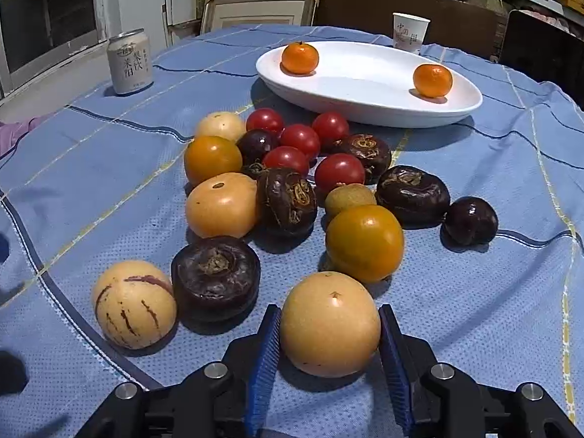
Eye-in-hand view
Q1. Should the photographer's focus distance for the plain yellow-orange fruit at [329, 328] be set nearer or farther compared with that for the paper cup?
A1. nearer

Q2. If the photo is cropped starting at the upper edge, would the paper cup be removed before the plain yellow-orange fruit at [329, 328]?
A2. yes

